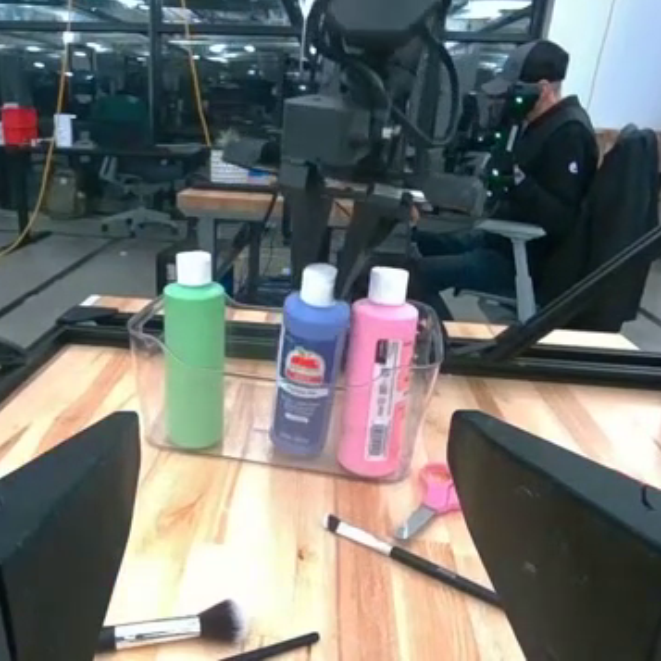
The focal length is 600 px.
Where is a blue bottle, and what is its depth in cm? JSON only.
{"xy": [313, 311], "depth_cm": 44.3}
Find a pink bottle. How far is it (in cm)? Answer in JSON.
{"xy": [384, 326], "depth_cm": 43.6}
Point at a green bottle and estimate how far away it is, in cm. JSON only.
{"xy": [195, 297], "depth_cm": 46.0}
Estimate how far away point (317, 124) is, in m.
0.353
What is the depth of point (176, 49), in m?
4.230
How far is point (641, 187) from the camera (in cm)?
163.1
